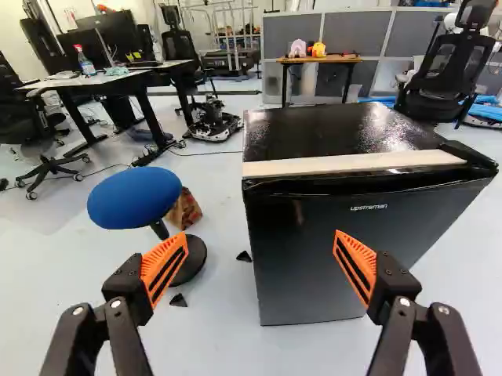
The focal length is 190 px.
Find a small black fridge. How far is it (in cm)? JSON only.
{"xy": [356, 168], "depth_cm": 33.9}
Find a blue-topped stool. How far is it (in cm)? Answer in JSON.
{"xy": [135, 197], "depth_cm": 62.1}
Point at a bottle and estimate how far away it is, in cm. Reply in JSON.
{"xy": [86, 64], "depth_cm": 140.4}
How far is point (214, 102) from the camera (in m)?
2.113
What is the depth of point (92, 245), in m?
1.180
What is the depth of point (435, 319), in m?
0.096
